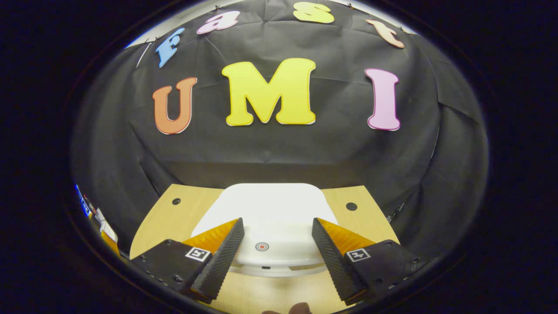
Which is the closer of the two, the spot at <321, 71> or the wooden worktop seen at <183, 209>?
The spot at <321, 71> is closer.
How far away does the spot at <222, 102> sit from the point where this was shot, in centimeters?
Maybe 46.9 cm.
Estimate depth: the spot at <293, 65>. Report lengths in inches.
Around 15.2 in.
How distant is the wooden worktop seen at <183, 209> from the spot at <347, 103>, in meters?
About 0.868 m.
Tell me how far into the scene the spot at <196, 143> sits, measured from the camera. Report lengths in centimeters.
Somewhere near 54.7 cm.
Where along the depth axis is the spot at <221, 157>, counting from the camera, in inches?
The camera is 22.5 in from the spot at <221, 157>.
